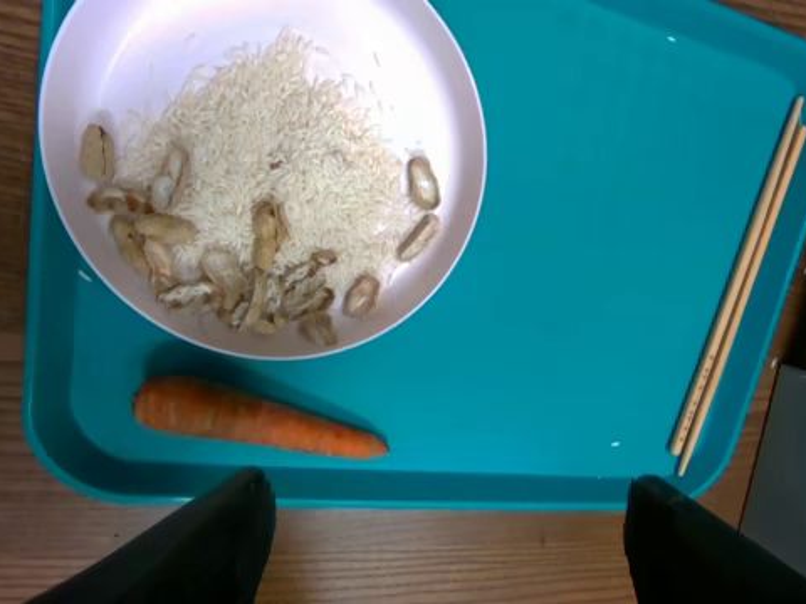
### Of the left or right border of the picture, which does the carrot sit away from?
right

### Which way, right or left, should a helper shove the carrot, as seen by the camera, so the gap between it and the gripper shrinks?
right

